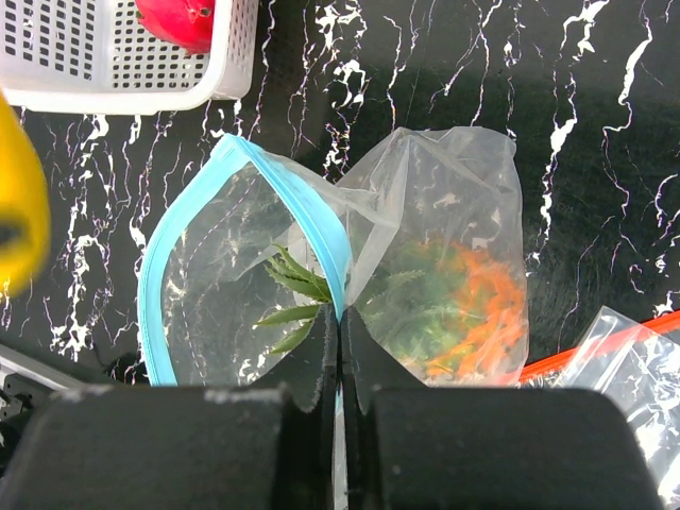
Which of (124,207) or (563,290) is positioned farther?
(124,207)

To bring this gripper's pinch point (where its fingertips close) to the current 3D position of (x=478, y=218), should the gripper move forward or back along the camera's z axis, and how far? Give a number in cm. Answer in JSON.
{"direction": "forward", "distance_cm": 17.2}

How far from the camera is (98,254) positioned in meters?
0.489

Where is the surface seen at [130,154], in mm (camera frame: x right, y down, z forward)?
(-241, -118, 466)

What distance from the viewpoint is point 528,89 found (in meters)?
0.337

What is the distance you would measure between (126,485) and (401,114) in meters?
0.376

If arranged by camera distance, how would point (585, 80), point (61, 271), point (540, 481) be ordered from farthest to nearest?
point (61, 271), point (585, 80), point (540, 481)

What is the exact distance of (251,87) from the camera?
415 mm

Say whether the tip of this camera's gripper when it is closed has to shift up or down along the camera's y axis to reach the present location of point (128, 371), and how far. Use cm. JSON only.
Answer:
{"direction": "down", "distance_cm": 11.2}

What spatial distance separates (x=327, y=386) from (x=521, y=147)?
322 mm

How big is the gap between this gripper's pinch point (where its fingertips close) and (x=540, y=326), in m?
0.258

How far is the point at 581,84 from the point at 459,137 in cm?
10.0

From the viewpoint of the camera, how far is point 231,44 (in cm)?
32.7

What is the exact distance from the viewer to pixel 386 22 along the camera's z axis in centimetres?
36.9

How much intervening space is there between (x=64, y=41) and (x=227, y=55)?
0.796 ft

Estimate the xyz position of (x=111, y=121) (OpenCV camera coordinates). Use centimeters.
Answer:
(-26.7, -15.8, 47.1)

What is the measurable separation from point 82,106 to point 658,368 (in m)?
0.511

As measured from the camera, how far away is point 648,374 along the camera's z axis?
322 millimetres

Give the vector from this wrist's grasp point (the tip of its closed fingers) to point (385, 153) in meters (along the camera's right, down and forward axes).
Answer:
(0.038, -0.114, 0.222)

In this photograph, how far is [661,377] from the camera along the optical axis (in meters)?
0.319

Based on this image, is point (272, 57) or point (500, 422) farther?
point (272, 57)

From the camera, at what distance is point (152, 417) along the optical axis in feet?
0.108

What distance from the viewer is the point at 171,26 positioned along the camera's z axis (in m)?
0.339

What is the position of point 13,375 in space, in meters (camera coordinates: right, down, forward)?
(-0.425, 0.149, 0.529)

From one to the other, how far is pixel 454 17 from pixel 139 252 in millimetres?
399

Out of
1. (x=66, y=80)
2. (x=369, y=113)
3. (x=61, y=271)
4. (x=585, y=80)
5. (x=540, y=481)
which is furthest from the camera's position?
(x=61, y=271)

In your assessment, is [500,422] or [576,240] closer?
[500,422]
